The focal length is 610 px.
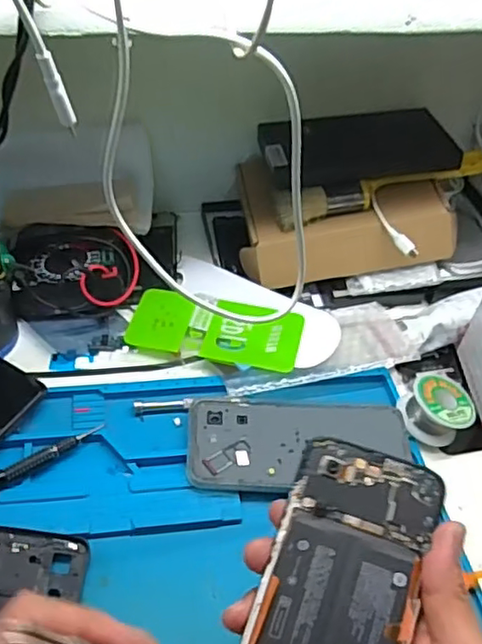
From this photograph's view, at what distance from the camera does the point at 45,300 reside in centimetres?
52.9

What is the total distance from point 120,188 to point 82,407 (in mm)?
220

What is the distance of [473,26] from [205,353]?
0.309 meters

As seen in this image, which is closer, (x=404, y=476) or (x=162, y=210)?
(x=404, y=476)

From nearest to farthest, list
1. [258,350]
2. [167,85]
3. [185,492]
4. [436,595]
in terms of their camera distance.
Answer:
[436,595] → [185,492] → [258,350] → [167,85]

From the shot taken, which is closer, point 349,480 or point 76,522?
point 349,480

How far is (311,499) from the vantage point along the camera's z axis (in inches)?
12.75

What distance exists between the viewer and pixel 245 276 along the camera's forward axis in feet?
2.080

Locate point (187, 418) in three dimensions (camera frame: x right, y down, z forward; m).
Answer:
(-0.044, 0.079, 0.495)

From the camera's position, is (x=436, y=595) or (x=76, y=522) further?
(x=76, y=522)

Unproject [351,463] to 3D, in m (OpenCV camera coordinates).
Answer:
(0.060, 0.077, 0.332)

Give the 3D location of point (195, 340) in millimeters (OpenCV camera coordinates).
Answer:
(-42, 17, 547)

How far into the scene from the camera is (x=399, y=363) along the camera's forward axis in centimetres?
54.3

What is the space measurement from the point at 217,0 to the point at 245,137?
25.3 cm

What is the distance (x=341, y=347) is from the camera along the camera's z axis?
1.806ft

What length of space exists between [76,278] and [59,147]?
14.5 centimetres

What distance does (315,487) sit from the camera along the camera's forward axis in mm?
326

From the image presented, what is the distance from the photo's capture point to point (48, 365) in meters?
0.530

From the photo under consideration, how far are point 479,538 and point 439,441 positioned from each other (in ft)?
0.273

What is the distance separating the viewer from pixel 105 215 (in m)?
0.593

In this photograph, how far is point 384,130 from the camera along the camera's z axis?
0.699 meters

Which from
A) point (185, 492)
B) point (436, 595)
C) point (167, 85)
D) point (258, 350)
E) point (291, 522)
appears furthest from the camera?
point (167, 85)

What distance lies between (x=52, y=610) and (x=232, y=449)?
25.1 cm
